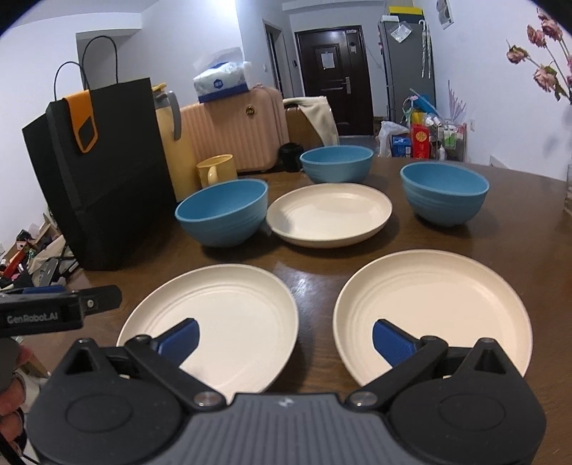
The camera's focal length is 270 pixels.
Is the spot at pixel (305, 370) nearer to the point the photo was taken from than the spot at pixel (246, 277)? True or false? true
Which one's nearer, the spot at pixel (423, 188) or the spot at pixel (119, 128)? the spot at pixel (423, 188)
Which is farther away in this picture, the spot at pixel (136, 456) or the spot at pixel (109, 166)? the spot at pixel (109, 166)
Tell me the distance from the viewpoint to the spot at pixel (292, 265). 13.9 inches
